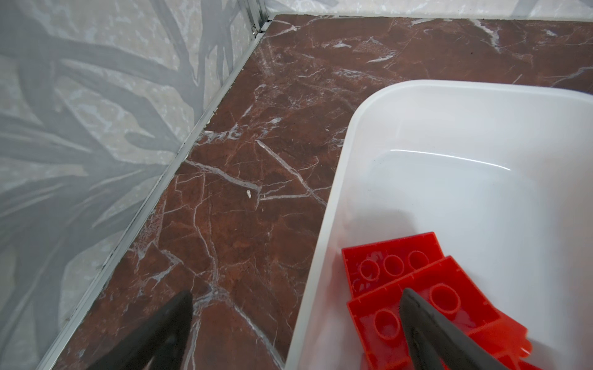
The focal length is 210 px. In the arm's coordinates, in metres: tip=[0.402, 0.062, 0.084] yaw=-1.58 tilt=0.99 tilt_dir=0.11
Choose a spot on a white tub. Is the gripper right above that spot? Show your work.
White tub: at (466, 161)
Spot straight below the gripper: (297, 304)
Error right in the image ≈ 0.140 m
Error up in the image ≈ 0.100 m
Image right, in the arm's axes = (cos(yaw), sin(yaw)) = (cos(-1.58), sin(-1.58)) = (-0.009, -1.000)
Image up, in the arm's axes = (-sin(yaw), cos(yaw)) = (1.000, -0.009)
Move = error right · image right + error up · image up = 0.140 · (-0.009, -1.000) + 0.100 · (1.000, -0.009) = (0.099, -0.141) m
New position = tip + move = (0.402, 0.062) + (0.099, -0.141) = (0.501, -0.079) m
Distance to move = √(0.099² + (-0.141)²) = 0.172 m
Lined up (within 0.02 m)? 0.172 ≥ 0.02, so no
